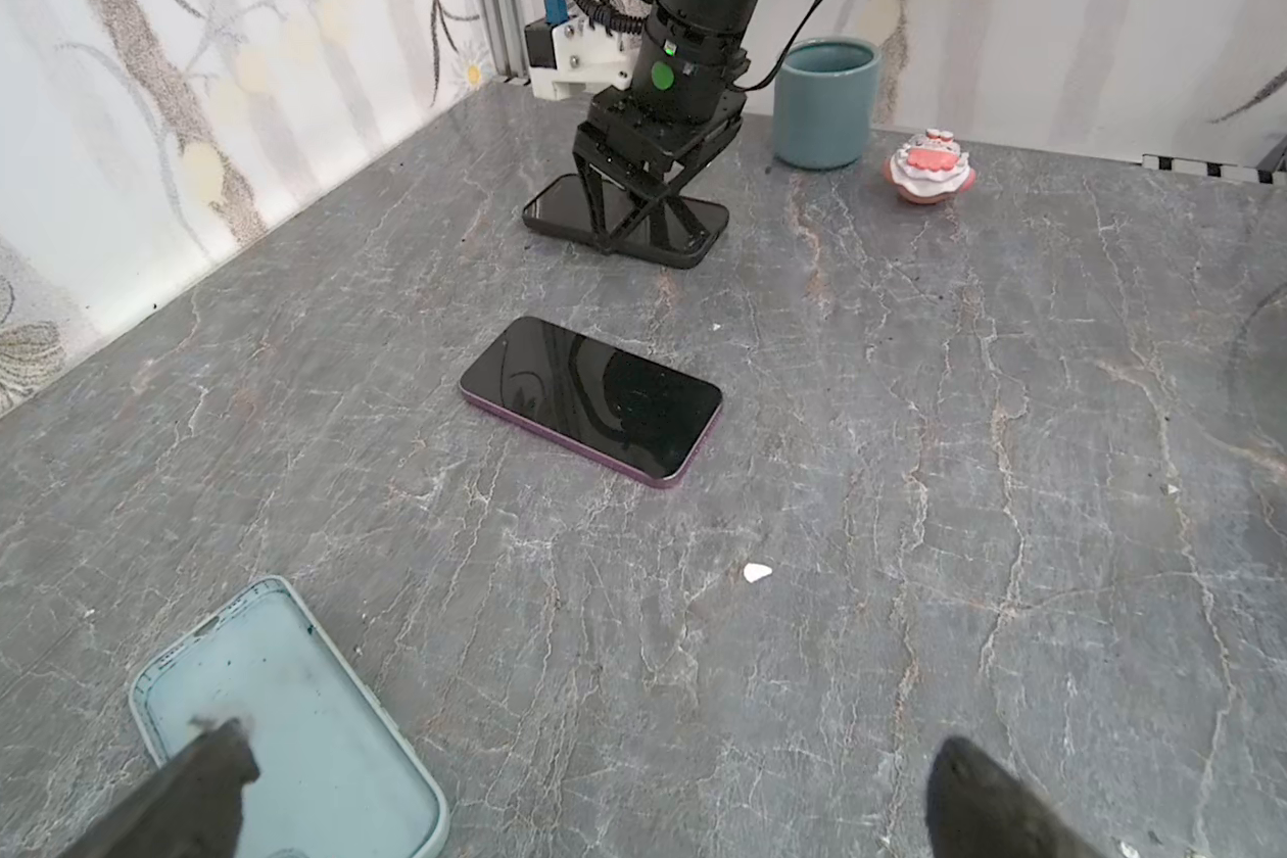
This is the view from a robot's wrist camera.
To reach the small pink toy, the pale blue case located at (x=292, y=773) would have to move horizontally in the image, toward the right.
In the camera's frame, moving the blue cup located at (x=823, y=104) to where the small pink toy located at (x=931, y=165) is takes 2 inches to the right, 2 inches down and 2 inches back.
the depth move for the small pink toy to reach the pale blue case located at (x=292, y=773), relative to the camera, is closer
